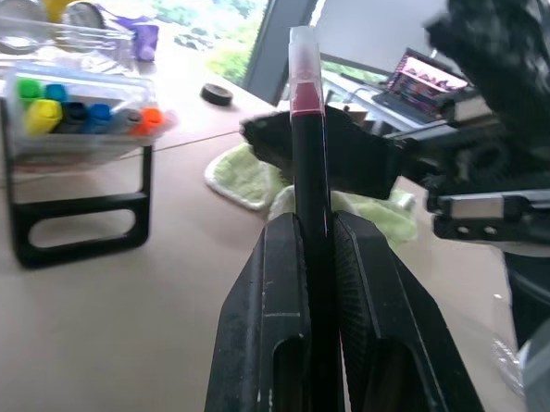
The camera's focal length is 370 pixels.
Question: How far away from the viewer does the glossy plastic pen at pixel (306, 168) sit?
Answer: About 9.5 cm.

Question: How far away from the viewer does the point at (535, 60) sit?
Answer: About 11.1 cm.

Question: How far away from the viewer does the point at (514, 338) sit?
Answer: About 31.1 cm.

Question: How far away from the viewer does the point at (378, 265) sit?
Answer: About 6.8 cm.

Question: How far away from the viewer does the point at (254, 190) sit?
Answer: About 37.1 cm.

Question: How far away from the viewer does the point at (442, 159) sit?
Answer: About 15.1 cm.

